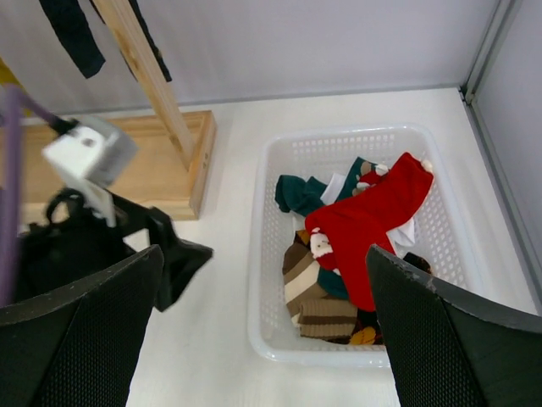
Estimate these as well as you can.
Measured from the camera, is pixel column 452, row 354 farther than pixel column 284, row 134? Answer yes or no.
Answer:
no
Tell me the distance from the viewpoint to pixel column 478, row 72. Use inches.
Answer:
26.5 in
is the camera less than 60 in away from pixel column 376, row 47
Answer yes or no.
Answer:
yes
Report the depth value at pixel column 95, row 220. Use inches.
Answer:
10.3 in
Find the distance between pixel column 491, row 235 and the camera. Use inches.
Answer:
20.0 in
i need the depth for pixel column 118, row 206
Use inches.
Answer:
10.4 in
